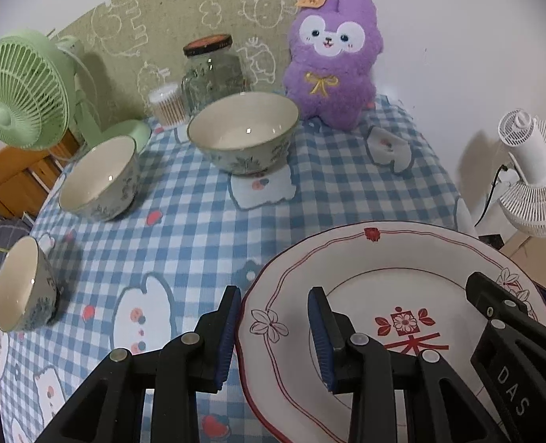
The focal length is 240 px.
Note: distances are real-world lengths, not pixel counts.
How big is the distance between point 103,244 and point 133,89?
317mm

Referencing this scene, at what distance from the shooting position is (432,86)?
356mm

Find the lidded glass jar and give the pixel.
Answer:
[211, 70]

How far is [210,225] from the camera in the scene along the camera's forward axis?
25.4 centimetres

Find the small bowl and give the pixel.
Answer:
[21,286]

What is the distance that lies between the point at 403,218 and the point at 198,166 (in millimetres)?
261

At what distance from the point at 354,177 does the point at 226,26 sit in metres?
0.316

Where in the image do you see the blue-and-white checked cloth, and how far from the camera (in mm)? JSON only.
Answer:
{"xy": [199, 222], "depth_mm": 257}

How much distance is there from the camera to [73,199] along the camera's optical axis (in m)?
0.239

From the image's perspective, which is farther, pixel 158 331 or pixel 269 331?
pixel 158 331

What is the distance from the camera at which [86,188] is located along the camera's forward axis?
0.864 feet

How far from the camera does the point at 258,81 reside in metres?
0.387

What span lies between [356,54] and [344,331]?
1.056 feet

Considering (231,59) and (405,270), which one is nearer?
(405,270)

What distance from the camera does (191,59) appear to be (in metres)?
0.275

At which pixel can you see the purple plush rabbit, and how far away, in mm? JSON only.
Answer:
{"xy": [334, 60], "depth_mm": 258}

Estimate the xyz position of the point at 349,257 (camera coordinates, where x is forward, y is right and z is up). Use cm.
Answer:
(14.2, 4.6, -2.2)

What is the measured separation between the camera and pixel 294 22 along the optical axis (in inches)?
10.49

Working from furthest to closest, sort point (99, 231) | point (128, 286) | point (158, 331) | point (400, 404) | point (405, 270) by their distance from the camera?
point (99, 231), point (128, 286), point (158, 331), point (405, 270), point (400, 404)

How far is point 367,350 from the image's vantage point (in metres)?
0.065

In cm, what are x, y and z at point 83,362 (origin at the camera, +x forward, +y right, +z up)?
(16.8, -20.5, -15.0)

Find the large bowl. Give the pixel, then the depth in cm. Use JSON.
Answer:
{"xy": [245, 137], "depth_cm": 29.1}

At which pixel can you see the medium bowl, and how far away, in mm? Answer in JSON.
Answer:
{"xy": [100, 179], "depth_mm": 279}
